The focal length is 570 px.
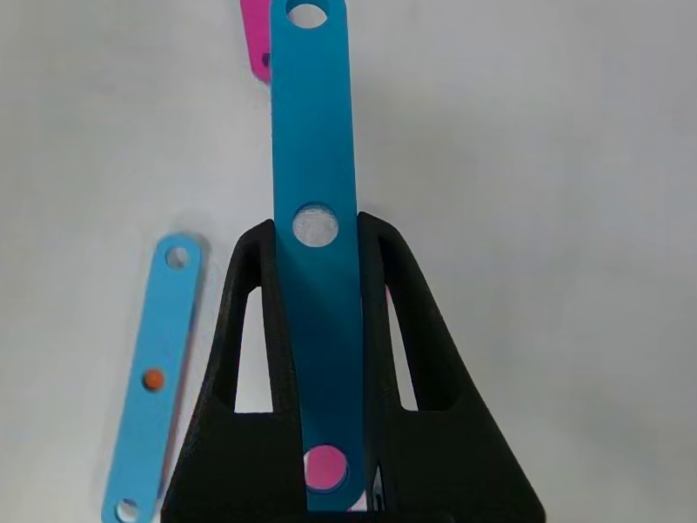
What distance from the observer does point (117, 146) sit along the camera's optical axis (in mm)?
242

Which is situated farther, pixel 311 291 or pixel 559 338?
pixel 559 338

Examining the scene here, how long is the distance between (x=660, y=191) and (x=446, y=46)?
0.354 feet

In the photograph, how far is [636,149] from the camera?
25.5cm

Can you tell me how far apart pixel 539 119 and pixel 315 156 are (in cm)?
15.8

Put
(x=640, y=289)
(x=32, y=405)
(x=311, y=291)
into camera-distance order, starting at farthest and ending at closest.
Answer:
(x=640, y=289) > (x=32, y=405) > (x=311, y=291)

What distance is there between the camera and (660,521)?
9.02 inches

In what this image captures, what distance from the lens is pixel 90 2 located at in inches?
9.96

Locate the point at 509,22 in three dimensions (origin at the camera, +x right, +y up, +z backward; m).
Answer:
(0.070, 0.106, -0.261)

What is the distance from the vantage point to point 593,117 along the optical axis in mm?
256

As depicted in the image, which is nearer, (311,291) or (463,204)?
(311,291)

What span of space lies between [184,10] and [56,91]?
70 mm

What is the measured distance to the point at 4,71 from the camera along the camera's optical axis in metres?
0.245

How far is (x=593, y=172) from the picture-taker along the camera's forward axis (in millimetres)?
252

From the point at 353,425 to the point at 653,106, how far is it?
213mm

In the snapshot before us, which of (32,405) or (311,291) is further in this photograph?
(32,405)

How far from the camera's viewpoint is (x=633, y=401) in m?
0.237

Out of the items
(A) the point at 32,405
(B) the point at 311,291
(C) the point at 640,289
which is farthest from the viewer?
(C) the point at 640,289

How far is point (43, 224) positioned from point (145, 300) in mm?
63

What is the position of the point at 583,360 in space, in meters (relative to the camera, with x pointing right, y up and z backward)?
(0.092, -0.039, -0.238)

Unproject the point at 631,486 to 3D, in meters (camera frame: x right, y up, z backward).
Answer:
(0.106, -0.086, -0.231)

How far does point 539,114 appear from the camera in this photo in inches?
10.03

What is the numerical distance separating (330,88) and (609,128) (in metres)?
0.169
